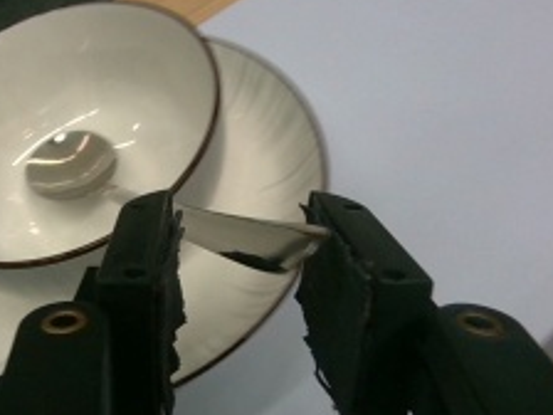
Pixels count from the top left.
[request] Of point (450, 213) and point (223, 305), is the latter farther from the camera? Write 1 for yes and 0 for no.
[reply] 0
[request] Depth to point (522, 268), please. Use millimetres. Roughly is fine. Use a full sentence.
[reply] The photo places point (522, 268) at a depth of 205 mm.
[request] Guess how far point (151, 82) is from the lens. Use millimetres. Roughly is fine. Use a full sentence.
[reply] Point (151, 82) lies at roughly 201 mm from the camera.
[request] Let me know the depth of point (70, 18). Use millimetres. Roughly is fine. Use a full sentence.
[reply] The range from the camera to point (70, 18) is 195 mm.
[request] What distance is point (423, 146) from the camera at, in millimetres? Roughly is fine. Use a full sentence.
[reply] Point (423, 146) appears at a camera distance of 240 mm.
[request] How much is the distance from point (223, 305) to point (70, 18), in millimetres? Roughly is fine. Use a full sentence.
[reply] Point (70, 18) lies at a distance from point (223, 305) of about 122 mm.
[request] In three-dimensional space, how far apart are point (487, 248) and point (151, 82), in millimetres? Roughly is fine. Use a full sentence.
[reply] A string stretched from point (487, 248) to point (151, 82) would measure 139 mm.
